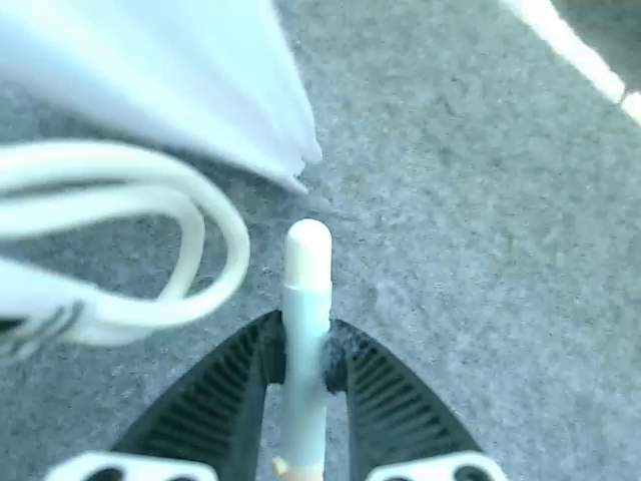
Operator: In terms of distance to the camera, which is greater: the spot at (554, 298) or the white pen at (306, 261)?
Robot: the spot at (554, 298)
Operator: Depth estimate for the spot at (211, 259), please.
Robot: approximately 21.5 centimetres
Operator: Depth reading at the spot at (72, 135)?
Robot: approximately 22.0 centimetres
